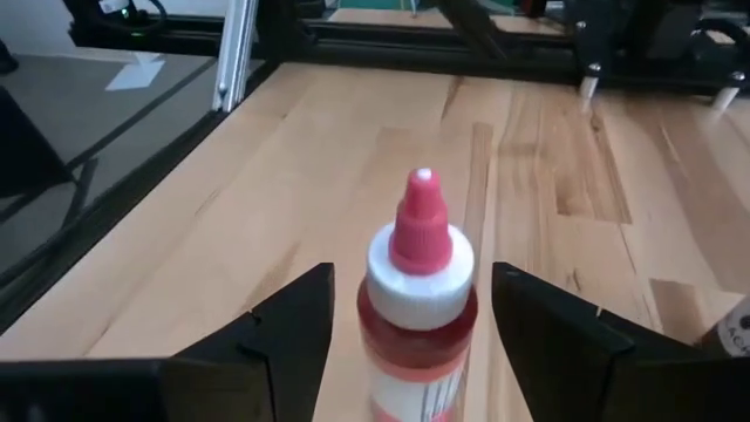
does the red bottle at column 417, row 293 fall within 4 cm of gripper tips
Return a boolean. True
